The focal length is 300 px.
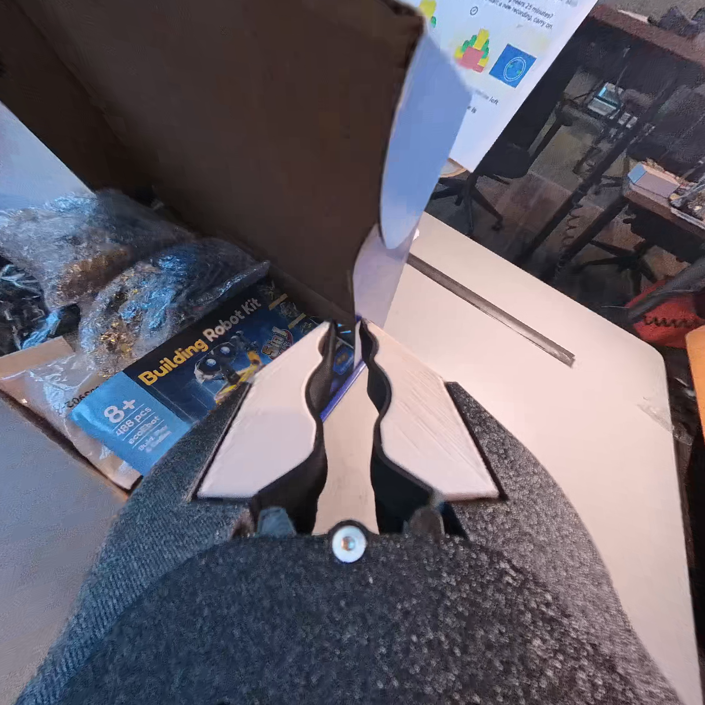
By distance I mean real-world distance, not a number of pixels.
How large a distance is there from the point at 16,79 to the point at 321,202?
0.876 ft

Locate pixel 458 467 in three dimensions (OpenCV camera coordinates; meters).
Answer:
(0.025, 0.027, 0.069)

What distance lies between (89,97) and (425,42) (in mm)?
312

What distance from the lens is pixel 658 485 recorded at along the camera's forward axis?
0.346m

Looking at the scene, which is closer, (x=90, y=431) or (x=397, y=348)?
(x=397, y=348)

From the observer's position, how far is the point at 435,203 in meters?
2.080

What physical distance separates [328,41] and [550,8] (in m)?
0.318

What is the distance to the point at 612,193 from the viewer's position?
3.117 metres

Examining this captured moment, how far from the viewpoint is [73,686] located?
3.8 cm

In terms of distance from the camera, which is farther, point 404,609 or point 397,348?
point 397,348

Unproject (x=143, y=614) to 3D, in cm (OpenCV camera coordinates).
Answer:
(-3.1, 3.8, 4.3)

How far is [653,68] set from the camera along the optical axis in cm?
105.5

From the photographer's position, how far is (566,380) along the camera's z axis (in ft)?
1.340

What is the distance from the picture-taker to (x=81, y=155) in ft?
0.866

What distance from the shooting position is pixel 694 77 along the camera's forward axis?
102.8 cm

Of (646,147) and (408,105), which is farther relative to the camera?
(646,147)

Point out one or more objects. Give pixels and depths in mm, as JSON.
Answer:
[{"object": "blue printed booklet", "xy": [183, 381], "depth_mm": 219}, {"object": "white table", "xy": [534, 438], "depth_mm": 340}]

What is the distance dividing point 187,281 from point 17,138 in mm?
438
